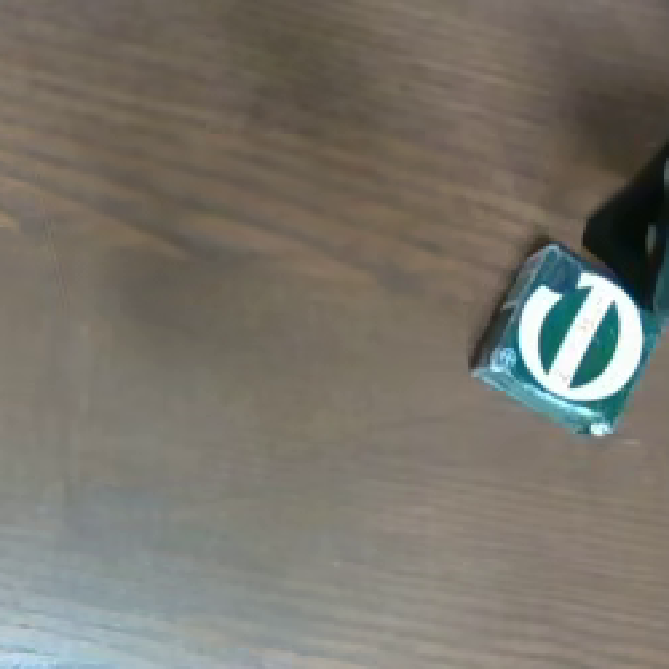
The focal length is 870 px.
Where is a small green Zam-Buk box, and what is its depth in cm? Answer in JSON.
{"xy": [571, 338], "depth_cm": 37.7}
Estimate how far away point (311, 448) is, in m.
0.385
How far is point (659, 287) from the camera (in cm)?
27.1
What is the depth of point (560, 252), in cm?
38.2
